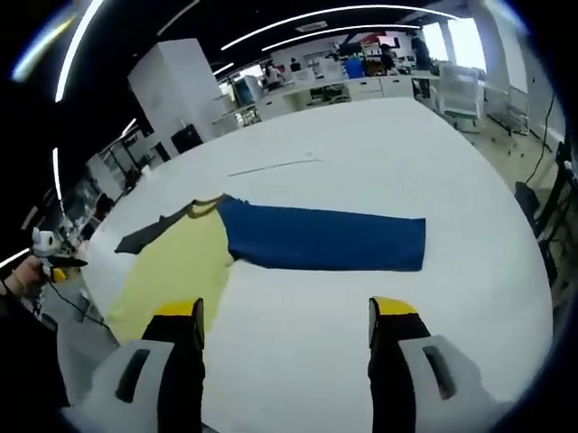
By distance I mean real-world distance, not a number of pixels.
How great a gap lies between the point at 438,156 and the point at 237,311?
0.50 metres

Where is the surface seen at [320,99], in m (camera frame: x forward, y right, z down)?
(3.946, 0.846, -2.849)

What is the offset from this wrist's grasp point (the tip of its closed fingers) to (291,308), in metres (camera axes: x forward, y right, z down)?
(0.090, -0.004, 0.058)

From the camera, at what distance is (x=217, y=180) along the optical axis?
0.59m

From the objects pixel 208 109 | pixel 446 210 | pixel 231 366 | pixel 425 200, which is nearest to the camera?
pixel 231 366

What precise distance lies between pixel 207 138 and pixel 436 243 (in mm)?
3154

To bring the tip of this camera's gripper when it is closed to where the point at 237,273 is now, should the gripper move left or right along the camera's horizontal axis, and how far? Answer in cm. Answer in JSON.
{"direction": "left", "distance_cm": 8.8}

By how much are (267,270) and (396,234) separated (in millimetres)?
192

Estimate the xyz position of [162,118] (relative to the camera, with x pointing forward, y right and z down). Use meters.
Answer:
(2.453, -2.106, -1.692)

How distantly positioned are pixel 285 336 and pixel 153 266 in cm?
37.6

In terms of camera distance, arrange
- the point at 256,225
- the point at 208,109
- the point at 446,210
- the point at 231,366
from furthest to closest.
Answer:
1. the point at 208,109
2. the point at 256,225
3. the point at 446,210
4. the point at 231,366

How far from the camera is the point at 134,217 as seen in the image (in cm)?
72.4

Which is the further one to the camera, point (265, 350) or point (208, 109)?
point (208, 109)

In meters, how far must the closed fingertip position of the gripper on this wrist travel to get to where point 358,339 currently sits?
0.10

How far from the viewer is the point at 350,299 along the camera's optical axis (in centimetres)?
20.0

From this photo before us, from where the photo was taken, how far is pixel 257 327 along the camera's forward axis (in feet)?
0.69

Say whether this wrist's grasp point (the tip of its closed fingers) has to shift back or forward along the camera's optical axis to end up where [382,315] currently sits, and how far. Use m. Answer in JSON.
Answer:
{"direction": "back", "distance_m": 0.048}

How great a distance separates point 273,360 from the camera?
0.17 metres

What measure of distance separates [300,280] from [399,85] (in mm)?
2356

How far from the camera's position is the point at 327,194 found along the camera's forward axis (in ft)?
1.16

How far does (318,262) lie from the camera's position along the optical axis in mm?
254

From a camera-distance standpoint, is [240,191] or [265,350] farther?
[240,191]

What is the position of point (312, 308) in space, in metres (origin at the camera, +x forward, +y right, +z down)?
(0.208, 0.032, 0.110)

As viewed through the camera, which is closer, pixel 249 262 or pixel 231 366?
pixel 231 366

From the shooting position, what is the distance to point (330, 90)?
3713mm

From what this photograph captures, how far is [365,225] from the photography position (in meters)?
0.27

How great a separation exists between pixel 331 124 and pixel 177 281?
2.246 ft
